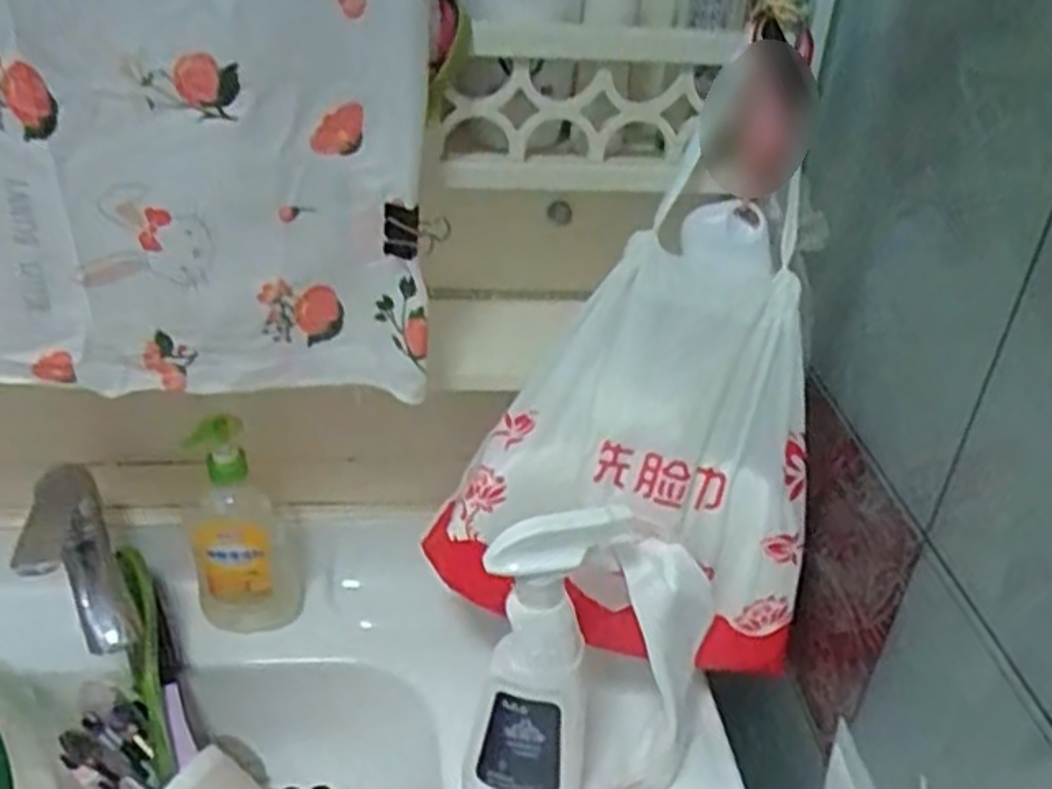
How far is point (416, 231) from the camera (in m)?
0.568
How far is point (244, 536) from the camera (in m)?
0.761
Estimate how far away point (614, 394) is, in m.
0.562
